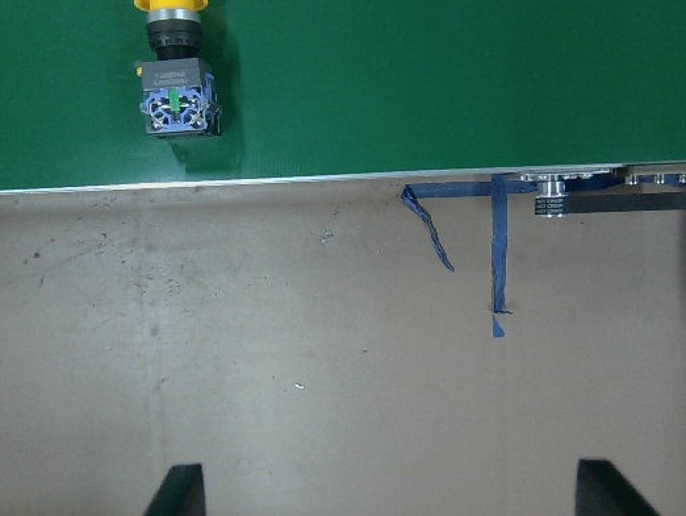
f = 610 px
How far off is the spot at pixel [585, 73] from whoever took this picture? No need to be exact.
33 centimetres.
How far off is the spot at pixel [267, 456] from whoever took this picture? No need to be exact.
44 centimetres.
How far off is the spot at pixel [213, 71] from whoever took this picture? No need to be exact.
35 centimetres.
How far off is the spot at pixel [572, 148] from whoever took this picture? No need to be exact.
33 centimetres.
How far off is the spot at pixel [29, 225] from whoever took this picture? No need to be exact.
44 centimetres.
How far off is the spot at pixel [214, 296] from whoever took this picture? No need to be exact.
44 centimetres.
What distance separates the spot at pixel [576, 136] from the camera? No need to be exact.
33 centimetres.
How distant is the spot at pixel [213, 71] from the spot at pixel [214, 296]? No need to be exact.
16 centimetres.
